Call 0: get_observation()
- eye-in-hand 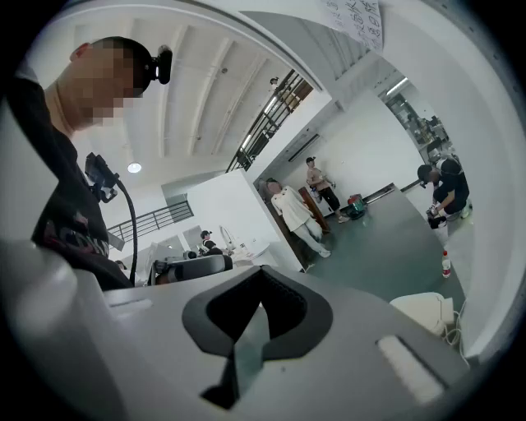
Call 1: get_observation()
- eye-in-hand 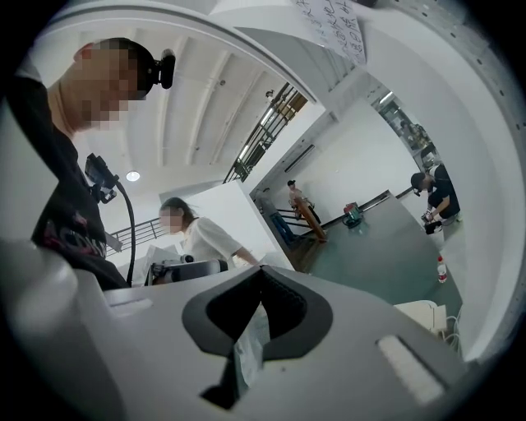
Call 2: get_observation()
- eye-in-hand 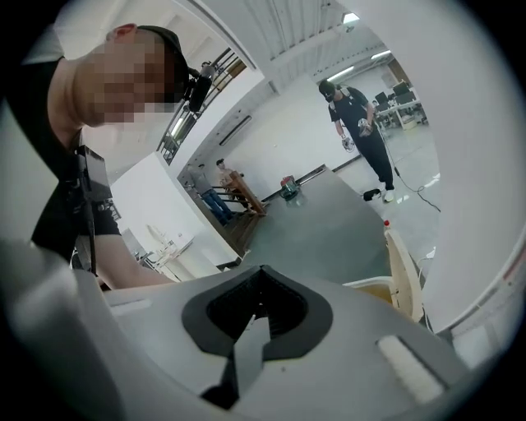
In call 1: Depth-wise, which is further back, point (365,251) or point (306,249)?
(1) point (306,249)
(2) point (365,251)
(1) point (306,249)
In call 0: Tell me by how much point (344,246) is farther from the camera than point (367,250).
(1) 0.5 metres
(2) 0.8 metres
(1) 0.5 metres
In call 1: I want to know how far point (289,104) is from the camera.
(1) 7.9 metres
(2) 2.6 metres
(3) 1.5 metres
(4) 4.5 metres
(2) 2.6 metres
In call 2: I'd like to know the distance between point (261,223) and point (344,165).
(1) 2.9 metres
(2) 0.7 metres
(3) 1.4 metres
(1) 2.9 metres
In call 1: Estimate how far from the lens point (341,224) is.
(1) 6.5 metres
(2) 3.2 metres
(2) 3.2 metres
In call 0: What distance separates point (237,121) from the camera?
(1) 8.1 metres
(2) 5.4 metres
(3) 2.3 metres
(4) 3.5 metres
(2) 5.4 metres
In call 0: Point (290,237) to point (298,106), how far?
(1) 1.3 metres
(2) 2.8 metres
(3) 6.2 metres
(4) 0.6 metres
(2) 2.8 metres
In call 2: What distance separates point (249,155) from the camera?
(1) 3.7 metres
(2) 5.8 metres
(1) 3.7 metres
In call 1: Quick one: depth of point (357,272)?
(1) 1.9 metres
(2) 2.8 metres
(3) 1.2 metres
(3) 1.2 metres
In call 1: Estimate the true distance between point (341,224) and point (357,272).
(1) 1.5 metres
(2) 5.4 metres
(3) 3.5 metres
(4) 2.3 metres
(4) 2.3 metres
